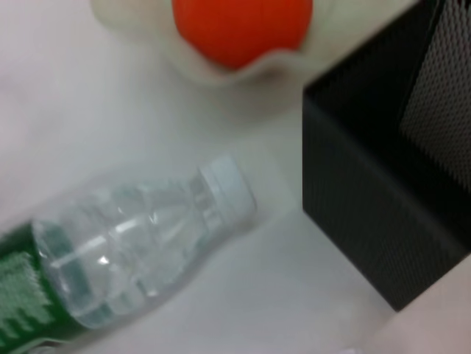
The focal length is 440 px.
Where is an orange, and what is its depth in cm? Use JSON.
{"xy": [232, 32], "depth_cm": 24.8}
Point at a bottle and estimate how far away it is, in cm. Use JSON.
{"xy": [89, 262], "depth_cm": 21.1}
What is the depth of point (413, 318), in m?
0.221
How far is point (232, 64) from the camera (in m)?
0.264
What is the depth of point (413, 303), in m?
0.224
